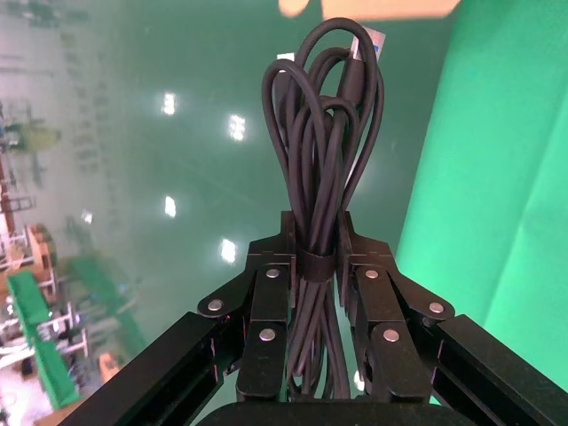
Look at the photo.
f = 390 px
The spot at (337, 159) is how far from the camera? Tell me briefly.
Close to 5.5 inches.
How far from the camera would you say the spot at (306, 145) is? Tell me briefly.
Estimated at 5.6 inches.
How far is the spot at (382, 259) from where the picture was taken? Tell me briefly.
Roughly 5.2 inches.
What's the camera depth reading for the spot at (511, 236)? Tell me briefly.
About 12.9 inches from the camera.
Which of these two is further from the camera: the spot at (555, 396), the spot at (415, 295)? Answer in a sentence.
I'd go with the spot at (415, 295).
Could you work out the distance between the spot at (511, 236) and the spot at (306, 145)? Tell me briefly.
Approximately 10.6 inches.
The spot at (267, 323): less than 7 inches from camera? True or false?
true
